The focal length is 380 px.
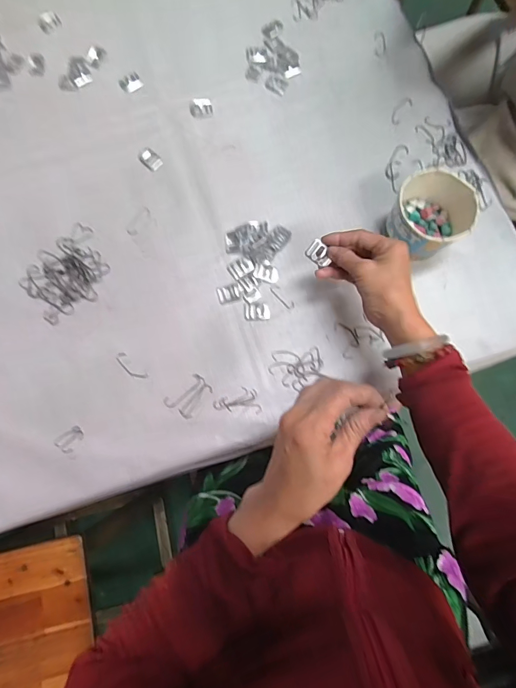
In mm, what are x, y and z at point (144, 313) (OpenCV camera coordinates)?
(-146, -39, 492)

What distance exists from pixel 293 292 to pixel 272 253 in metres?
0.059

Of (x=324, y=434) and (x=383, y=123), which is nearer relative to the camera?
(x=324, y=434)

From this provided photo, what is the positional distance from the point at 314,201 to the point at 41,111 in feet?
1.371

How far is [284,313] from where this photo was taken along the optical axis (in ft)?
1.607

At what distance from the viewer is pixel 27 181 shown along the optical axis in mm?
525

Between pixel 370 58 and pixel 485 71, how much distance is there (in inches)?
8.98

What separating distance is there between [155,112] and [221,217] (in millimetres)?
196

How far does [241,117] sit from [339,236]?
0.889 feet

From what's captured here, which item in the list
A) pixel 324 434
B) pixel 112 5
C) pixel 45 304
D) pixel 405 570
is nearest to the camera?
pixel 324 434

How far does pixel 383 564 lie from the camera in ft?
1.389

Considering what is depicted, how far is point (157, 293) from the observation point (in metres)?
0.500

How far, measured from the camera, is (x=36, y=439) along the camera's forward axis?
45.7cm

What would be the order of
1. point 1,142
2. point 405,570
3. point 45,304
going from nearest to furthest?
point 405,570
point 45,304
point 1,142

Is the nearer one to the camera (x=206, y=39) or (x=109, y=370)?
(x=109, y=370)

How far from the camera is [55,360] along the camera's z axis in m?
0.477

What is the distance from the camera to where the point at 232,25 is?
59.0 centimetres

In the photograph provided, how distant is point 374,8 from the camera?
58.9cm

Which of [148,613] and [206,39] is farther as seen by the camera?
[206,39]

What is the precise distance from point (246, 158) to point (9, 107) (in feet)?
1.186

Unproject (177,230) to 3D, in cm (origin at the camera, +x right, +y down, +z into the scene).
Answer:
(-10.8, -15.4, 51.9)

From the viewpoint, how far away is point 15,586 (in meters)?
0.569

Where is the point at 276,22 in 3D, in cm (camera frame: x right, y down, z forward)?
(2.9, -49.4, 58.9)
